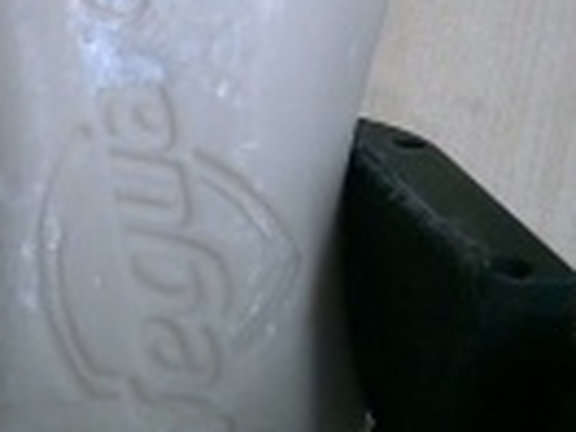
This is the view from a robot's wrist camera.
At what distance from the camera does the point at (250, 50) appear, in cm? The depth is 7.5 cm.
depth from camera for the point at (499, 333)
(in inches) I'd estimate 2.9 in.
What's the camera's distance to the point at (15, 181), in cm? Roughly 7.0 cm from the viewpoint.
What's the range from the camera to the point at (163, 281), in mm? Estimated at 72 mm.
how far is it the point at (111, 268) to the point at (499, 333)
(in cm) Close to 2.8 cm.
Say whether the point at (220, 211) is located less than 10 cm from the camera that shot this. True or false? true
